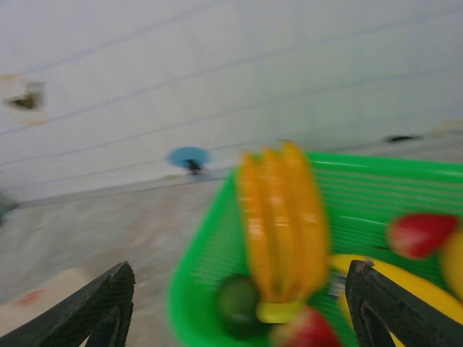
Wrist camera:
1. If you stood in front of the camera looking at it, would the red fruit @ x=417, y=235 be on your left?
Yes
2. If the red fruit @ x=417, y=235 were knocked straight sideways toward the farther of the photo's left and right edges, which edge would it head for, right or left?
Left
